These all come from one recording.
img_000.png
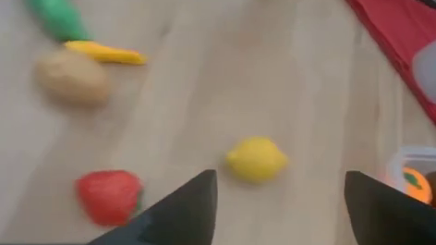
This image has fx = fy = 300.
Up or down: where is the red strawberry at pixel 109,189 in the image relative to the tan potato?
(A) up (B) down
B
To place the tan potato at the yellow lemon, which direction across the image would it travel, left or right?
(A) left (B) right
B
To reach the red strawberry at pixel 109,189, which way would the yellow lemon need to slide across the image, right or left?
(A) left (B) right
A
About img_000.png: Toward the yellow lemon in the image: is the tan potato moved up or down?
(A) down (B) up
A
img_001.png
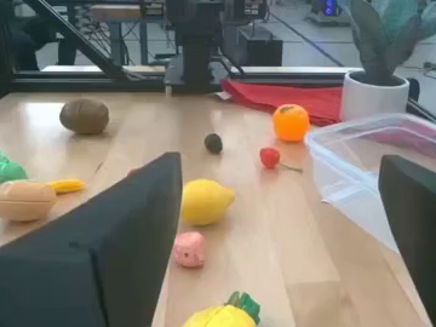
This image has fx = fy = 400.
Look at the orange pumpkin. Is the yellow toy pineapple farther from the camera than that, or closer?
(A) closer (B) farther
A
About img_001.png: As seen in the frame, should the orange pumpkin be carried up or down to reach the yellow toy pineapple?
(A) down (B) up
A
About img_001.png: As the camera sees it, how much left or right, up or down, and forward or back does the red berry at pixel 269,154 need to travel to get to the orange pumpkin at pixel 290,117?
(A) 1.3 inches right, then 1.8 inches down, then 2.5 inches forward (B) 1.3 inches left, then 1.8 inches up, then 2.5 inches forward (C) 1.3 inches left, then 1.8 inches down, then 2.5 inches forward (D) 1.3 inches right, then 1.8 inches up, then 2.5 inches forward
D
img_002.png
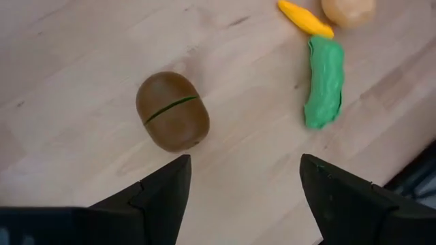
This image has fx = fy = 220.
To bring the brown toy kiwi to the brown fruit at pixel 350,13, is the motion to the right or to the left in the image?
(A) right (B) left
A
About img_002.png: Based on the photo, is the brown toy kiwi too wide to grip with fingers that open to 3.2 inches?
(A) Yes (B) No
B
